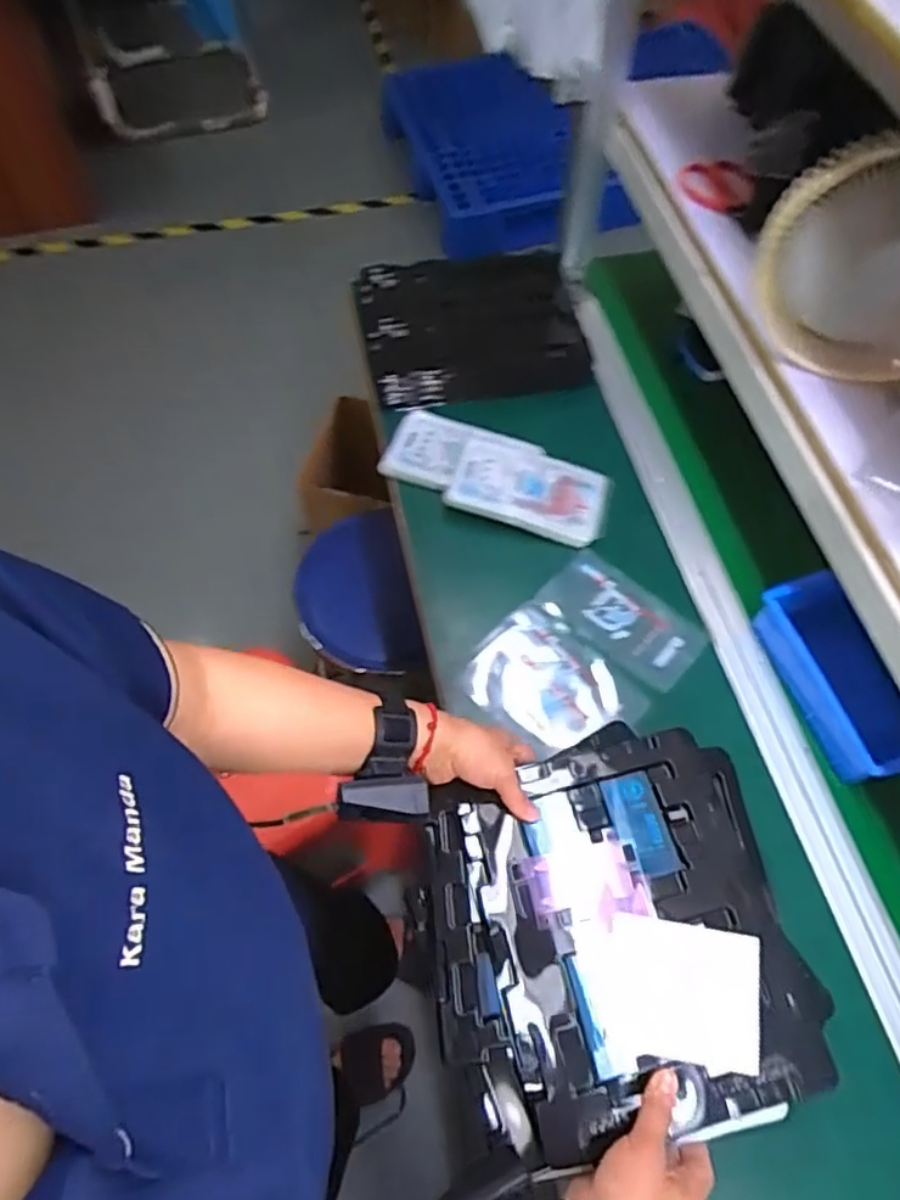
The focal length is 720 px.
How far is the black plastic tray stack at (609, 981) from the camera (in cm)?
57.9
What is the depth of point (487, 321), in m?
0.918
